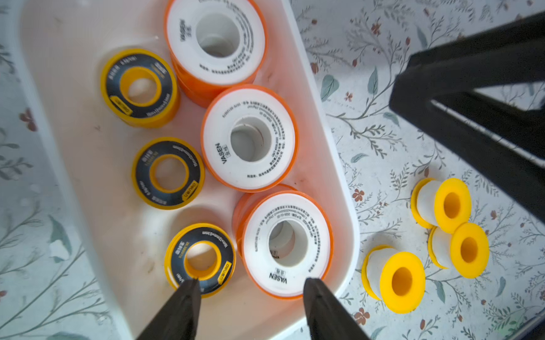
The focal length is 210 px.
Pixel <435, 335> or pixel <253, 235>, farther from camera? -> Of pixel <435, 335> and pixel <253, 235>, the more distant from the viewpoint is pixel <435, 335>.
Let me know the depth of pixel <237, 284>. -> The depth of pixel <237, 284> is 0.175 metres.
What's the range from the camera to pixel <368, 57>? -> From the look of it, pixel <368, 57> is 0.236 metres from the camera.
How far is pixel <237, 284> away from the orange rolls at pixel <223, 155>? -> The distance from pixel <237, 284> to the orange rolls at pixel <223, 155> is 0.107 metres.
